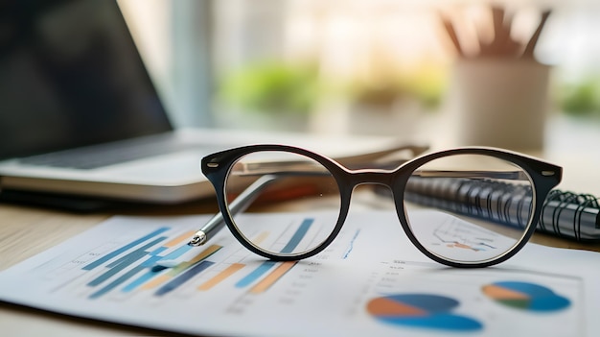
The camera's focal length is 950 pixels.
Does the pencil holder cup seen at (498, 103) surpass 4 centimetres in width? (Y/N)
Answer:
Y
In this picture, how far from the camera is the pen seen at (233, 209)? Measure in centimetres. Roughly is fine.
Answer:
47
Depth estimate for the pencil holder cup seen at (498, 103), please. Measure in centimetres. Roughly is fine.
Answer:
69
